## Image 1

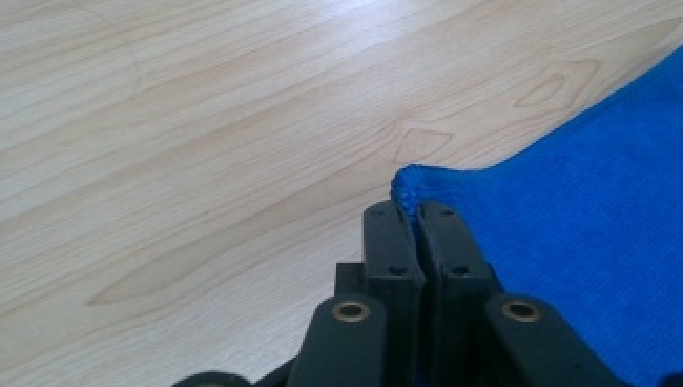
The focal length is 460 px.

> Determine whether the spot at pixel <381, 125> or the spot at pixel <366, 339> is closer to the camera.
Of the spot at pixel <381, 125> and the spot at pixel <366, 339>, the camera is closer to the spot at pixel <366, 339>.
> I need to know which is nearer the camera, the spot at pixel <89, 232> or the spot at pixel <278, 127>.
Between the spot at pixel <89, 232> and the spot at pixel <278, 127>, the lens is nearest to the spot at pixel <89, 232>.
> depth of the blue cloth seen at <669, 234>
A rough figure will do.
The camera depth at the blue cloth seen at <669, 234> is 17 cm.
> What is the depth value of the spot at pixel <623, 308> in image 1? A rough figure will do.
Measured from the camera, the spot at pixel <623, 308> in image 1 is 16 cm away.
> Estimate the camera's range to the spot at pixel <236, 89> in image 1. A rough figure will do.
The camera depth at the spot at pixel <236, 89> in image 1 is 21 cm.
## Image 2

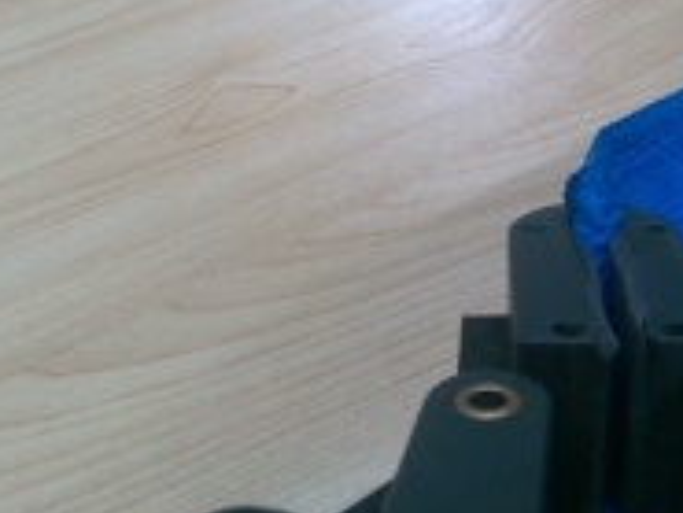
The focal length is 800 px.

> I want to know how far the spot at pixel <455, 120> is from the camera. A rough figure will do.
The spot at pixel <455, 120> has a depth from the camera of 22 cm.
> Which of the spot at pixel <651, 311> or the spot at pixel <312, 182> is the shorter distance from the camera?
Of the spot at pixel <651, 311> and the spot at pixel <312, 182>, nearest the camera position is the spot at pixel <651, 311>.
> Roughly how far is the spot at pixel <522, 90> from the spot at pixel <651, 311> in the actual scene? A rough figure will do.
The 3D distance between the spot at pixel <522, 90> and the spot at pixel <651, 311> comes to 16 cm.
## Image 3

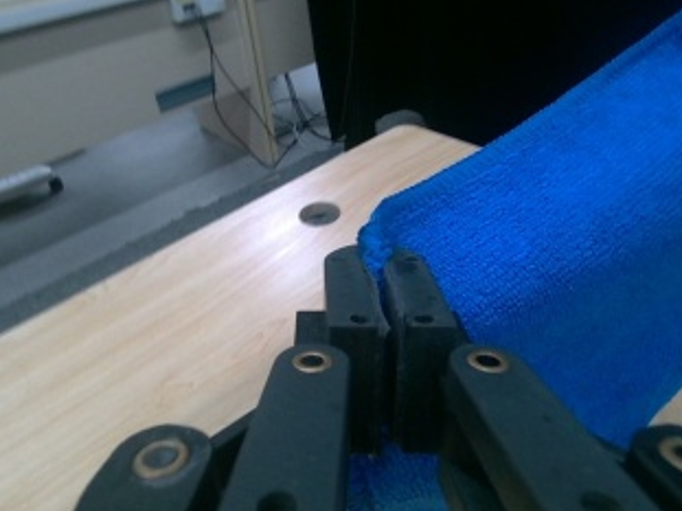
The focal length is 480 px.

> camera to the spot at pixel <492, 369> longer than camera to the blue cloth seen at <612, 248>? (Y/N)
N
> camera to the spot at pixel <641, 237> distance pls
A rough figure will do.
The distance from the camera to the spot at pixel <641, 237> is 14 cm.
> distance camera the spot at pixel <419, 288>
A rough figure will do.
The camera depth at the spot at pixel <419, 288> is 9 cm.
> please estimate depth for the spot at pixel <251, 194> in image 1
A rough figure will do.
The camera sees the spot at pixel <251, 194> in image 1 at a depth of 18 cm.
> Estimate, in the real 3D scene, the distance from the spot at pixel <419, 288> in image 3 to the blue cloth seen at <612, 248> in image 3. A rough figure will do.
The 3D distance between the spot at pixel <419, 288> in image 3 and the blue cloth seen at <612, 248> in image 3 comes to 7 cm.
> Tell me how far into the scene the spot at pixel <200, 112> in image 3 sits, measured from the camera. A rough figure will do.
The depth of the spot at pixel <200, 112> in image 3 is 204 cm.
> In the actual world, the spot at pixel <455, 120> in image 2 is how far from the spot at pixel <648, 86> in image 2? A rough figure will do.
The Euclidean distance from the spot at pixel <455, 120> in image 2 to the spot at pixel <648, 86> in image 2 measures 6 cm.
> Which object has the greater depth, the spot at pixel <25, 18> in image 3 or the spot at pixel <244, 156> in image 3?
As for the spot at pixel <25, 18> in image 3 and the spot at pixel <244, 156> in image 3, the farther away is the spot at pixel <244, 156> in image 3.
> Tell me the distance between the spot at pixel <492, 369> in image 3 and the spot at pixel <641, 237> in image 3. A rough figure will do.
The segment joining the spot at pixel <492, 369> in image 3 and the spot at pixel <641, 237> in image 3 has a length of 9 cm.
